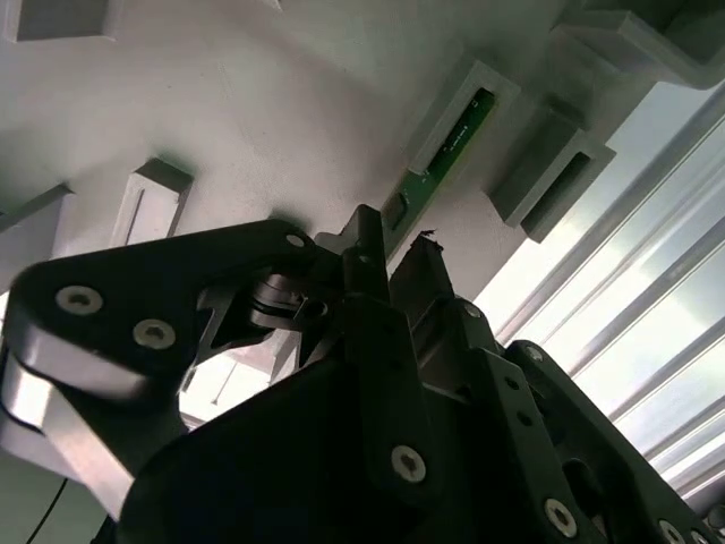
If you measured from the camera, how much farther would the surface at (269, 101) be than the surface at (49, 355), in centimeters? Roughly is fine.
Approx. 9 cm
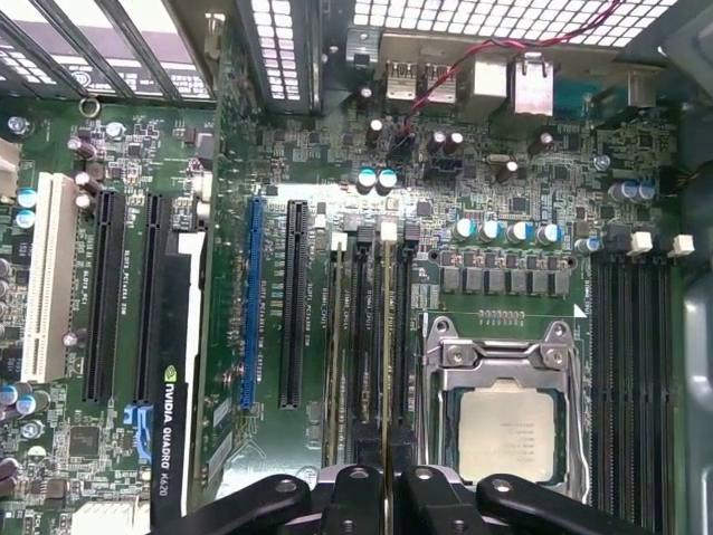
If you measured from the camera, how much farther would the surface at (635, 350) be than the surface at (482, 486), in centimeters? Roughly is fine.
Approx. 10 cm
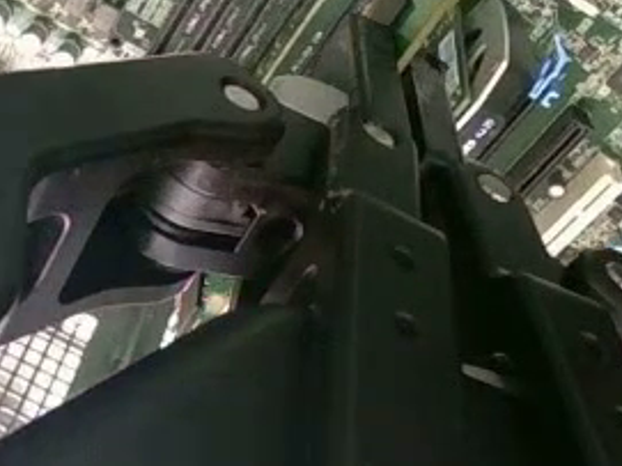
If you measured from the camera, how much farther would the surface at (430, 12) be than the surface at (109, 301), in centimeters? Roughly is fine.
Approx. 5 cm
